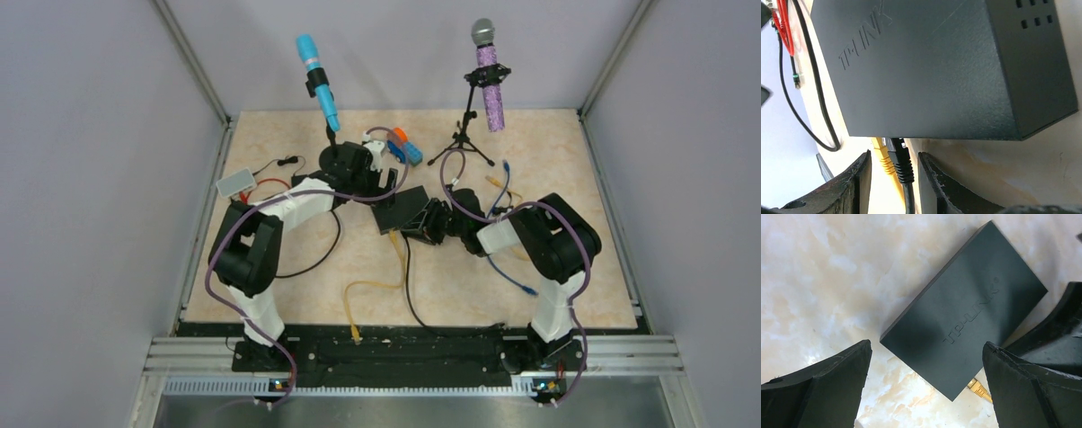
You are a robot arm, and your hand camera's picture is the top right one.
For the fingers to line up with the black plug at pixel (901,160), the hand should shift 0.4cm to the right.
